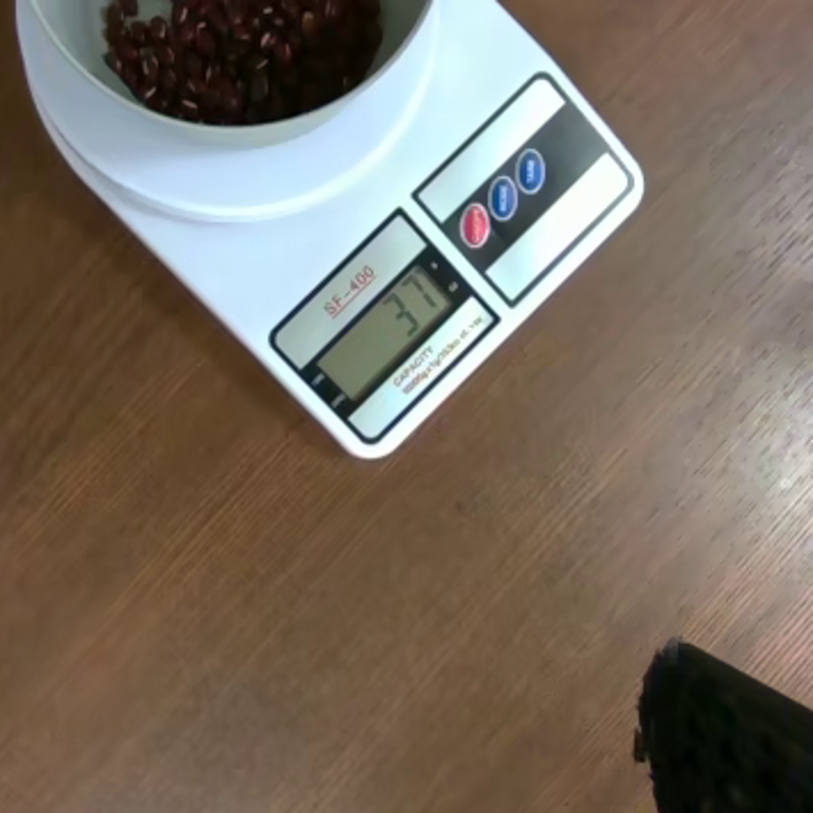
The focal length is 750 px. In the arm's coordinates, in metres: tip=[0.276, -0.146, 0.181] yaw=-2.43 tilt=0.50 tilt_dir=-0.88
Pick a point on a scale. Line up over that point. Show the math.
Scale: at (376, 239)
Where the gripper would land: (297, 522)
Error right in the picture ≈ 0.026 m
Error up in the picture ≈ 0.104 m
Picture right, in the arm's axes = (cos(yaw), sin(yaw)) = (cos(-2.43), sin(-2.43)) = (-0.757, -0.653)
Picture up, in the arm's axes = (-sin(yaw), cos(yaw)) = (0.653, -0.757)
Move = error right × picture right + error up × picture up = 0.026 × (-0.757, -0.653) + 0.104 × (0.653, -0.757) = (0.048, -0.096) m
New position = tip + move = (0.276, -0.146) + (0.048, -0.096) = (0.324, -0.242) m
Length of the move = √(0.048² + (-0.096)²) = 0.107 m
Lined up before the move (within 0.02 m)? 0.107 ≥ 0.02, so no
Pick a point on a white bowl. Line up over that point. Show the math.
White bowl: at (74, 33)
Where the gripper would land: (297, 522)
Error right in the picture ≈ -0.069 m
Error up in the picture ≈ 0.151 m
Picture right, in the arm's axes = (cos(yaw), sin(yaw)) = (cos(-2.43), sin(-2.43)) = (-0.757, -0.653)
Picture up, in the arm's axes = (-sin(yaw), cos(yaw)) = (0.653, -0.757)
Move = error right × picture right + error up × picture up = -0.069 × (-0.757, -0.653) + 0.151 × (0.653, -0.757) = (0.151, -0.069) m
New position = tip + move = (0.276, -0.146) + (0.151, -0.069) = (0.427, -0.215) m
Length of the move = √(0.151² + (-0.069)²) = 0.166 m
Lined up before the move (within 0.02 m)? 0.166 ≥ 0.02, so no
